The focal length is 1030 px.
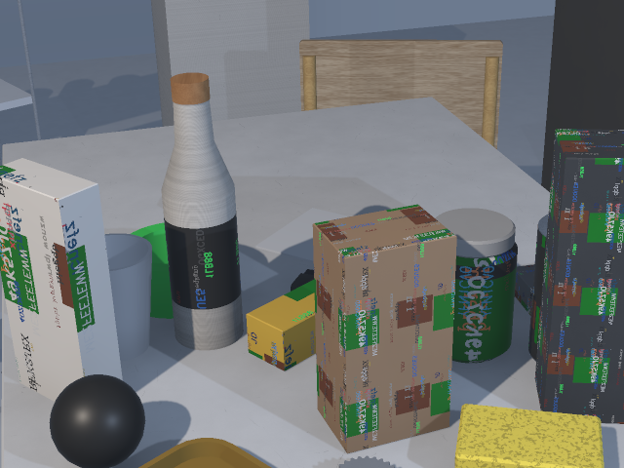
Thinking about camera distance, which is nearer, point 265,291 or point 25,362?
point 25,362

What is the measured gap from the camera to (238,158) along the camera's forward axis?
4.209 feet

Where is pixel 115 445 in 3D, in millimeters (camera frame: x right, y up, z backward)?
(-135, -145, -707)

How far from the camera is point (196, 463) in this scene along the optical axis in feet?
2.415

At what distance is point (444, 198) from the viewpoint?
45.52 inches

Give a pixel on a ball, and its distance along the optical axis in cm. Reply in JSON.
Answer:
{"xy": [97, 421], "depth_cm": 70.1}

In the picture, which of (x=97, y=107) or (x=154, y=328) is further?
(x=97, y=107)

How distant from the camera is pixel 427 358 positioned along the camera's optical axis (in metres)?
0.737

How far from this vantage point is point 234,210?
2.783 feet

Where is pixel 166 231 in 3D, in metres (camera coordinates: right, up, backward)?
(-0.120, 0.002, -0.850)

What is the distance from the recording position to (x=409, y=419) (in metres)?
0.754

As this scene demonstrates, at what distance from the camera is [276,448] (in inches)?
29.69

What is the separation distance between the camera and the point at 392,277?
697mm

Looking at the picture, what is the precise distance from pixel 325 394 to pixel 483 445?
12.6 centimetres

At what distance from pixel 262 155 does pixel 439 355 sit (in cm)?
60.0

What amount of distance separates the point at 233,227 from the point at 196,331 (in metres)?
0.097

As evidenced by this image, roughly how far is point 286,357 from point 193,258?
11.0cm

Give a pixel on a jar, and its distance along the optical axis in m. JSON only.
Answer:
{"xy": [482, 283], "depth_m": 0.812}

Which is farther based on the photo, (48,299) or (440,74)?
(440,74)
